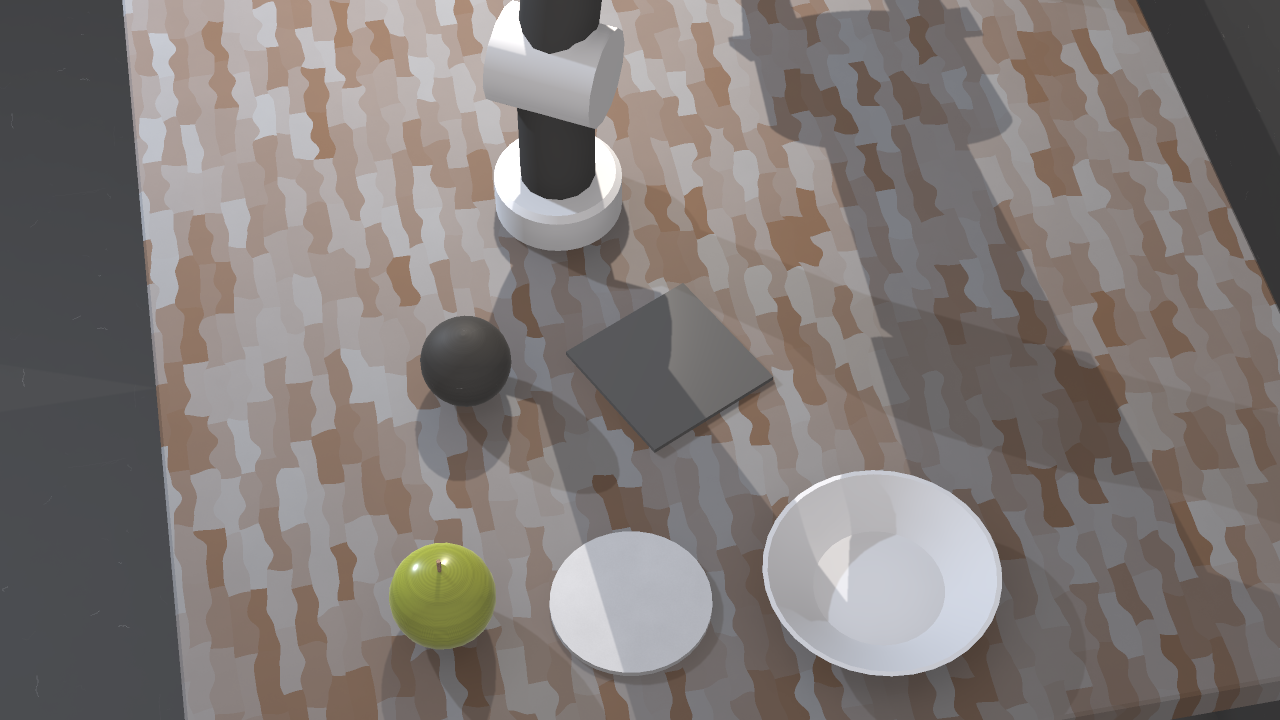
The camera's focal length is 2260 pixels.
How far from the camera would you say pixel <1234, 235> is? 1.51m
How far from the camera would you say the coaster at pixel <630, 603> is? 1.34m
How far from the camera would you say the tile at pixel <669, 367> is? 1.44m
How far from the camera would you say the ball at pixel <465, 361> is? 1.38m
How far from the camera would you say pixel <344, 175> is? 1.54m
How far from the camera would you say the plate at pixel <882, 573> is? 1.35m
